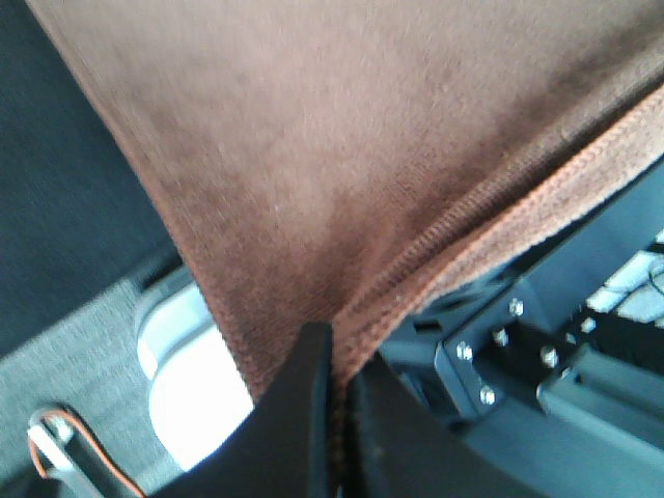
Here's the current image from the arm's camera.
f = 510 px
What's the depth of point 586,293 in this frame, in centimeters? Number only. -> 43.1
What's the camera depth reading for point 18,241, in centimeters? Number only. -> 26.1
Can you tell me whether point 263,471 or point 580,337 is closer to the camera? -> point 263,471
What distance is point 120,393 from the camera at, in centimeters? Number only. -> 108.9
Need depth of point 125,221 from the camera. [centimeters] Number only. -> 27.9
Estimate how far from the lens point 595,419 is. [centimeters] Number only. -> 26.5
